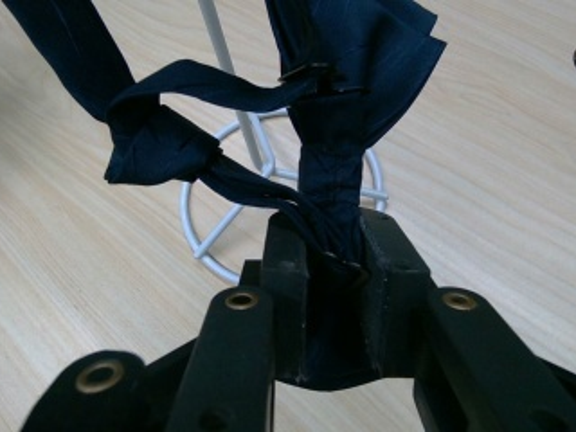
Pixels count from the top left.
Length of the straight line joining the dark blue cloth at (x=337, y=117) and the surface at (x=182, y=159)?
approx. 37 mm
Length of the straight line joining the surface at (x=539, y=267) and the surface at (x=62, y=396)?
approx. 247 mm
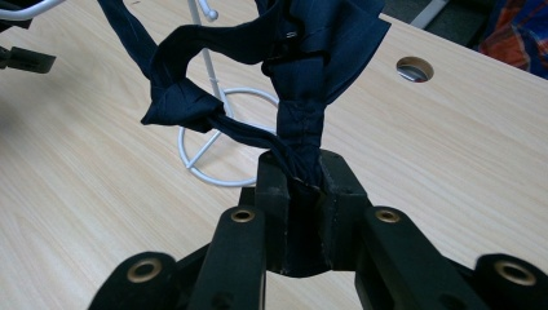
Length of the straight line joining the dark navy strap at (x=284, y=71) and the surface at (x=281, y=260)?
approx. 56 mm
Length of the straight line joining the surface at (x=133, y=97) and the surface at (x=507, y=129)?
approx. 469 mm
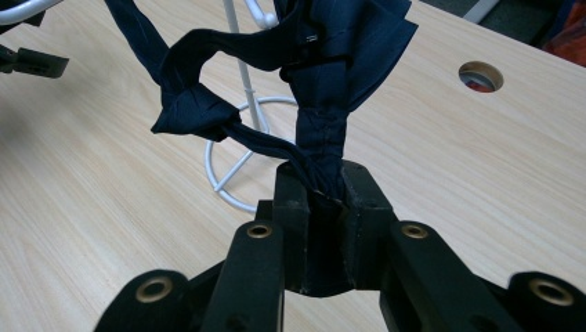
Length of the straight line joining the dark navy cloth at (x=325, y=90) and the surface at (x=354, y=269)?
approx. 50 mm
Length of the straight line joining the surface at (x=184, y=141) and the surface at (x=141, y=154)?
approx. 46 mm
